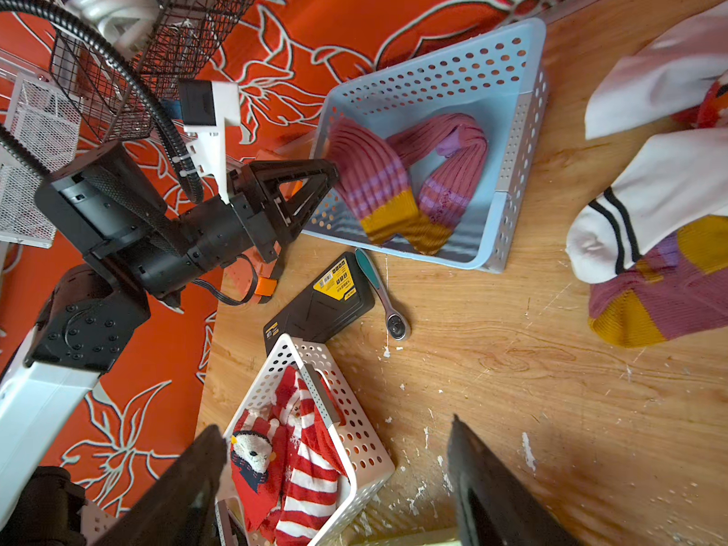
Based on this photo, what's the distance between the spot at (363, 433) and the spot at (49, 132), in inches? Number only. 27.8
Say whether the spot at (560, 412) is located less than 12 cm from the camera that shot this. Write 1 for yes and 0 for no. 0
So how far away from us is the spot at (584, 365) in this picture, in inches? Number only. 11.1
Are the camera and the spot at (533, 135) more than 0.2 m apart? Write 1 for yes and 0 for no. 1
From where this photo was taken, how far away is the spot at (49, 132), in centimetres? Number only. 49.0
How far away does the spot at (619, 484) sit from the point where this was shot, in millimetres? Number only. 257
